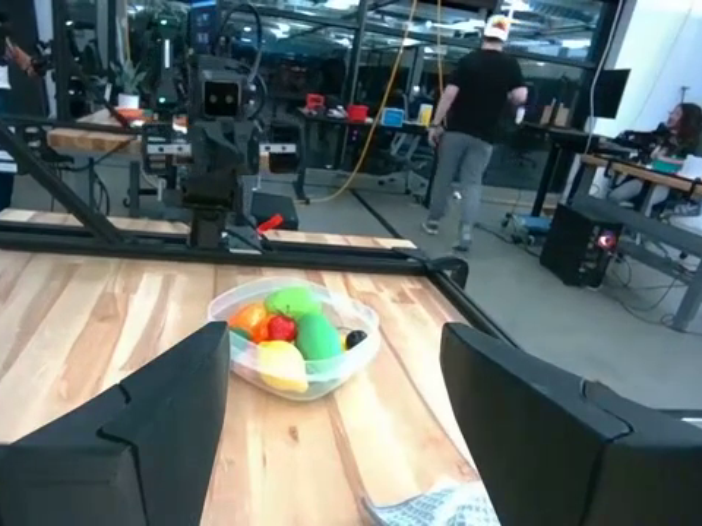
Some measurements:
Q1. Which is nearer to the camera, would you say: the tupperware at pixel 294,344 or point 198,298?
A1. The tupperware at pixel 294,344.

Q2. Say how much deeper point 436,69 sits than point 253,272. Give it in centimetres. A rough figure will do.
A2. By about 378 cm.

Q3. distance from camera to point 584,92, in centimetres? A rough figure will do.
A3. About 408 cm.

